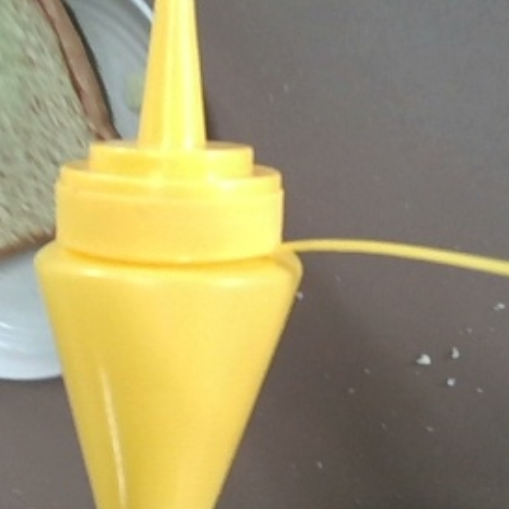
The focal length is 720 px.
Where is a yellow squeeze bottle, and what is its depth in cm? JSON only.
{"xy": [168, 279], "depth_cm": 10.9}
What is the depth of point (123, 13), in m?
0.309
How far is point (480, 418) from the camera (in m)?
0.307
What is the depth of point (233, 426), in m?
0.124
